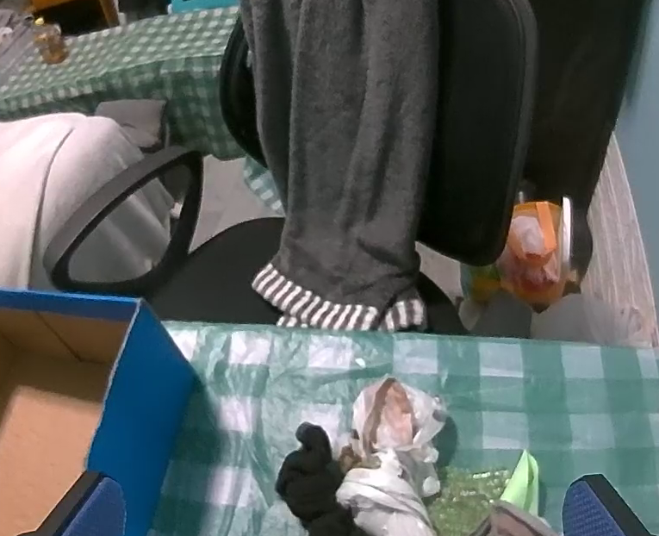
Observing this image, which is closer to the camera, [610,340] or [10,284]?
[610,340]

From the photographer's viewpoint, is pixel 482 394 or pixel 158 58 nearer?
pixel 482 394

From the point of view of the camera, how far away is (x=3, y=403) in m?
0.448

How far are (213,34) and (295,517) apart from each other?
5.351ft

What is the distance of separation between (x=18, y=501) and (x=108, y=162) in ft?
3.390

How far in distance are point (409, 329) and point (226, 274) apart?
0.987 ft

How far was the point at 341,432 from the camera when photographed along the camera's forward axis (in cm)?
39.5

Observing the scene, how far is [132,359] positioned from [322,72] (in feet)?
1.433

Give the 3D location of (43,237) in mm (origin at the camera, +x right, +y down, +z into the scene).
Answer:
(-631, -83, 1059)

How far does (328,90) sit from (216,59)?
1.016 metres

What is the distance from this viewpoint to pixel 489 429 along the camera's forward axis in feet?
1.249

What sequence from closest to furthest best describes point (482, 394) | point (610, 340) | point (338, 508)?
1. point (338, 508)
2. point (482, 394)
3. point (610, 340)

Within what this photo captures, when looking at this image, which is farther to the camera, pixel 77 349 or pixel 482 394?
pixel 77 349

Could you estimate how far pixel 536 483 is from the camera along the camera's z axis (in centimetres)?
32.7

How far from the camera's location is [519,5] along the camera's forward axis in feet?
1.529

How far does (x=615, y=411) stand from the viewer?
37.1 centimetres

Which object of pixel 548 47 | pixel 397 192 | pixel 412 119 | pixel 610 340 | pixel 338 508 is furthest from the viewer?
pixel 548 47

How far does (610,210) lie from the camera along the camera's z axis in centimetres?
102.2

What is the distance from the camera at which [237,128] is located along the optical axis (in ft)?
2.505

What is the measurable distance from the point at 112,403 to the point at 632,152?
3.206 feet

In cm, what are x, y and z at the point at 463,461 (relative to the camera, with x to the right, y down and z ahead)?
(10.0, 14.2, 36.8)

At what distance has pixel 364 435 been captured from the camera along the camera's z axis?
1.165 feet

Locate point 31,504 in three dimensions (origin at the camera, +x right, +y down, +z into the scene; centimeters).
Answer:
(-26.5, 19.9, 38.1)
